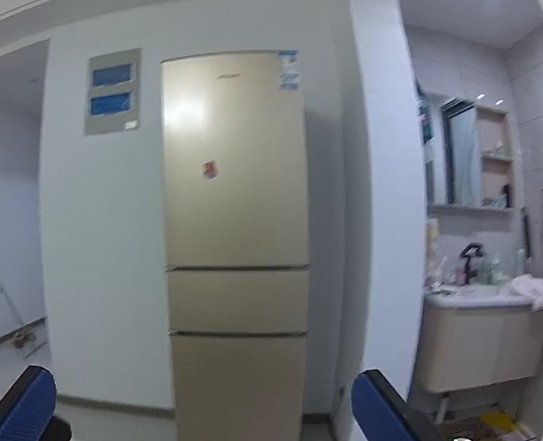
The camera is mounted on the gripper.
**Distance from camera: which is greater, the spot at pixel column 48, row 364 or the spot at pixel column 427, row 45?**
The spot at pixel column 48, row 364

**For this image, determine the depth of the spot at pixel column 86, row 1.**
5.2ft

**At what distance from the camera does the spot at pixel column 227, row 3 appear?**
5.8ft

